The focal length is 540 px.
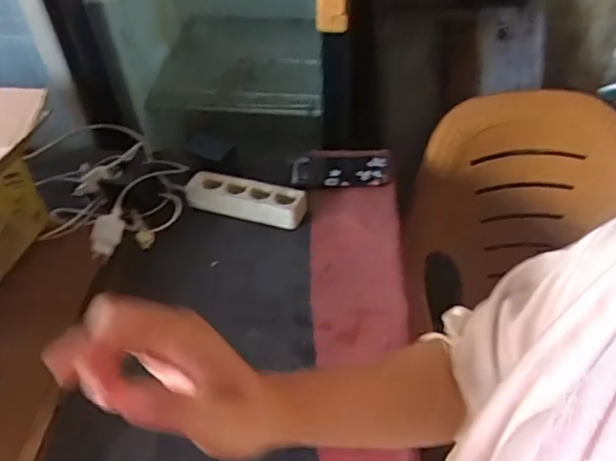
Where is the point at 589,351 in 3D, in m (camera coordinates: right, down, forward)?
(0.149, 0.064, 0.287)

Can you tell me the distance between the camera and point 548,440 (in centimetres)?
27.1

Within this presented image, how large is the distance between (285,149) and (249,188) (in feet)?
1.429

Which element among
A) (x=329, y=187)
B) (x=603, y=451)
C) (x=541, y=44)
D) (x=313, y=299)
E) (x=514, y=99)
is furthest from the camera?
(x=541, y=44)

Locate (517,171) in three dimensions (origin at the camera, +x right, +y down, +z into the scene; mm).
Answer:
(440, -123, 1135)

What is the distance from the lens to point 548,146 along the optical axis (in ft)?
3.697

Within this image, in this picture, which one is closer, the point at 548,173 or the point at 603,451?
the point at 603,451

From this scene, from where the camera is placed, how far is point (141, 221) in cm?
89.3

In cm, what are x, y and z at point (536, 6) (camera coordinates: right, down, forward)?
(64.4, -63.4, 152.8)

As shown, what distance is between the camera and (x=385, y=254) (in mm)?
838

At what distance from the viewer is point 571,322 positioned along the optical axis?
11.46 inches

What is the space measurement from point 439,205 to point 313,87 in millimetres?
511

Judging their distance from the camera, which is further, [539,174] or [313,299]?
[539,174]

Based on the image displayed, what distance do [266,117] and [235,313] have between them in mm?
570

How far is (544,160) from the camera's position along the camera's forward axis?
113.5 centimetres

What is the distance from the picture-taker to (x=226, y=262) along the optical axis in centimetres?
82.4

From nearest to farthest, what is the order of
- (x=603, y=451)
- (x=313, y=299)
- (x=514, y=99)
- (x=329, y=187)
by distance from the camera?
(x=603, y=451) → (x=313, y=299) → (x=329, y=187) → (x=514, y=99)

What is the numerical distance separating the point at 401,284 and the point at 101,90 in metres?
0.660

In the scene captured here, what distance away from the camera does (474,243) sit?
117.0 cm

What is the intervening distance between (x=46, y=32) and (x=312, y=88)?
66.5 cm

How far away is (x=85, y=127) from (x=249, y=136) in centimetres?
37.3

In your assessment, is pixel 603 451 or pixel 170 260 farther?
pixel 170 260

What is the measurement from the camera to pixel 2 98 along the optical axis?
861mm
